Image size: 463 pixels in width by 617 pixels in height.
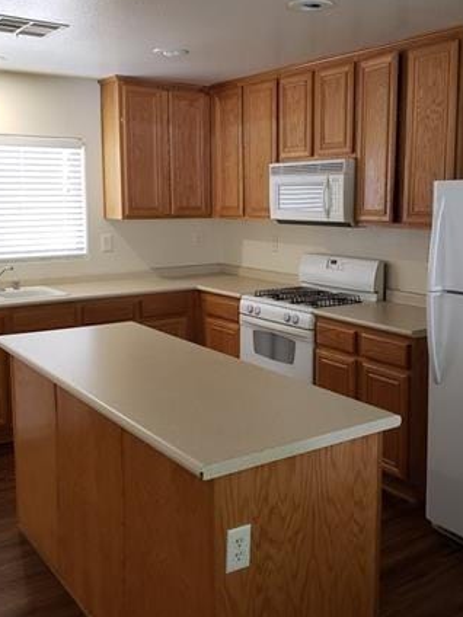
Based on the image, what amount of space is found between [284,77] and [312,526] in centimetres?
330

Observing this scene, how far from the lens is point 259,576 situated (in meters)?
1.84

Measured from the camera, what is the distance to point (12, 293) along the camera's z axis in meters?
4.66

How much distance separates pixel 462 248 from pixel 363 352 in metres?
0.95

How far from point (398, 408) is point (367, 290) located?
3.30ft

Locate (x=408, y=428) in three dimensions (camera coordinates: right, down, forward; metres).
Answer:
(0.89, 0.60, 3.41)

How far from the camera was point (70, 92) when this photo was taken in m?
4.89

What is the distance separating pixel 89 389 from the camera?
2.27 meters

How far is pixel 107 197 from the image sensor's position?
16.8 feet

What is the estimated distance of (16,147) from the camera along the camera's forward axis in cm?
475

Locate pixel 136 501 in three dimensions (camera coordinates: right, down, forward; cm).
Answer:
(-29, 59, 212)

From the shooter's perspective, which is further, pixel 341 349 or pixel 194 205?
pixel 194 205

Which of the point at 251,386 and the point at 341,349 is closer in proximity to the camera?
the point at 251,386

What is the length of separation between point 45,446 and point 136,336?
599mm

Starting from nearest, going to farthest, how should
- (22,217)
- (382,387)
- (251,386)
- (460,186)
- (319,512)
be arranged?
(319,512) < (251,386) < (460,186) < (382,387) < (22,217)

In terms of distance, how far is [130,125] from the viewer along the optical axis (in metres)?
4.83

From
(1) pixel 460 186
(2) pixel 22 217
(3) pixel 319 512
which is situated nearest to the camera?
(3) pixel 319 512

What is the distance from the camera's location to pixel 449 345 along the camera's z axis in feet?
9.71

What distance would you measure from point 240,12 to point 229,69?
1.39 m

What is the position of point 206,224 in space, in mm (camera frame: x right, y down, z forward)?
(-211, -698, 5670)

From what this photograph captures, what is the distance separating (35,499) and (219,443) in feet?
5.00

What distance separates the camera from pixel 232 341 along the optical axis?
184 inches
